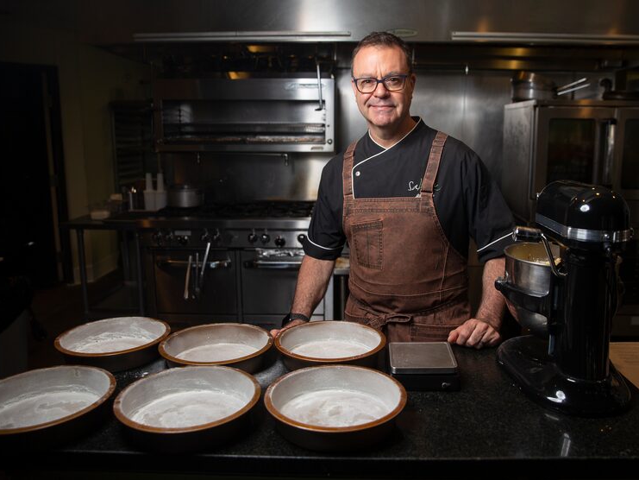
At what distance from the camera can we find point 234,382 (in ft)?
4.36

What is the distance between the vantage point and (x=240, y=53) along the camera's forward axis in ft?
14.8

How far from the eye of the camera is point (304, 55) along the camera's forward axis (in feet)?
14.7

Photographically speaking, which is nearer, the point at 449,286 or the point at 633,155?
the point at 449,286

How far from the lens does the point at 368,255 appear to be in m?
2.21

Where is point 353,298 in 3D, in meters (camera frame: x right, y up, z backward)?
(0.14, -0.24, -2.31)

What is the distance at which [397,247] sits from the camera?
2.16m

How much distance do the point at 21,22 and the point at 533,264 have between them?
5.93 meters

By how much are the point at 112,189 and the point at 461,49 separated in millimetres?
4591

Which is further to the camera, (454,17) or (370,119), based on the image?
(454,17)

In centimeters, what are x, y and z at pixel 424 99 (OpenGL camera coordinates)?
(90, 120, -478)

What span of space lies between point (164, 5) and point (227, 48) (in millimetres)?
592

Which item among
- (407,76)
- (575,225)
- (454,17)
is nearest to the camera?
(575,225)

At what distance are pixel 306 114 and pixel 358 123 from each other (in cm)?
53

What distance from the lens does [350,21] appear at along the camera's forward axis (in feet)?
13.3

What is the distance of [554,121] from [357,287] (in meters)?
2.73

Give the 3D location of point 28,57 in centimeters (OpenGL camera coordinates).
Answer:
(-300, 188, -577)

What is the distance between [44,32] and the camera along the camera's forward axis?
5.87 meters

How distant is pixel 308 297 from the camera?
85.4 inches

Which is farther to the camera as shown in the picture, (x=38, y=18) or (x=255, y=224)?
(x=38, y=18)

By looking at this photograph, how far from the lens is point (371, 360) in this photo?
1.46 meters

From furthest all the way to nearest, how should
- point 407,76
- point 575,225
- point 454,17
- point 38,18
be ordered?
point 38,18 > point 454,17 > point 407,76 > point 575,225

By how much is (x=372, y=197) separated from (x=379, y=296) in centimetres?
39
